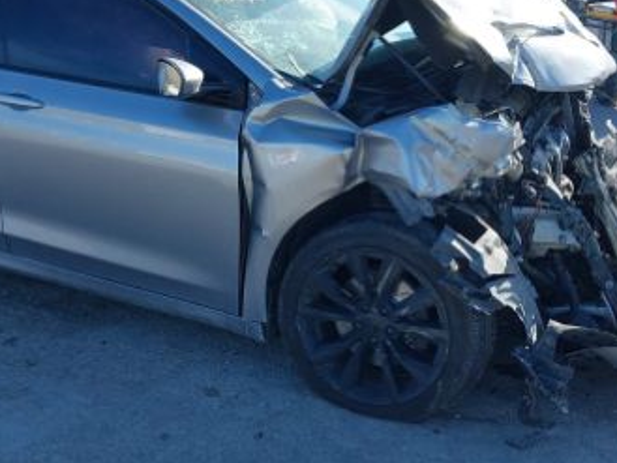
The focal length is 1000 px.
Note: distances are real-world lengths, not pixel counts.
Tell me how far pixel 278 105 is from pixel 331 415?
1160 mm

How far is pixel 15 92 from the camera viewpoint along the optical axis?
4.14 meters

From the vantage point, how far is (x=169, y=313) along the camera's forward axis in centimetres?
410

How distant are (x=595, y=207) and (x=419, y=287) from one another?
81 cm

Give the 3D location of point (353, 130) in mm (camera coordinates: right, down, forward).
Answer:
(159, -361, 3558)

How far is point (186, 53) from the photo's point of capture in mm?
3830

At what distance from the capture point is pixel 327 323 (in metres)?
3.80

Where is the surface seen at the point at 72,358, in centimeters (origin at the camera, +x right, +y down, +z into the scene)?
(-99, 54, 413)

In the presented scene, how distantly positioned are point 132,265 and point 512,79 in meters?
1.66

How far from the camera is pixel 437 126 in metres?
3.46

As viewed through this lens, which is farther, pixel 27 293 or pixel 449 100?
pixel 27 293

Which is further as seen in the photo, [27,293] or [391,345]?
[27,293]

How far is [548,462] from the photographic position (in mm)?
3505

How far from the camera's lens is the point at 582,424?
373cm

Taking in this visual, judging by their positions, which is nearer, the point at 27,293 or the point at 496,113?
the point at 496,113

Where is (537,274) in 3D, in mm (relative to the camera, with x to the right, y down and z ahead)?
(846, 158, 3793)

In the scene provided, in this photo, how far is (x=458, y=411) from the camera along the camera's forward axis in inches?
149

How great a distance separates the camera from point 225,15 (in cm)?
397

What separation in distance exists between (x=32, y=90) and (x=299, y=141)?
1279mm

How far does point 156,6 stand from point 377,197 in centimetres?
117

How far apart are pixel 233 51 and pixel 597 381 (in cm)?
191
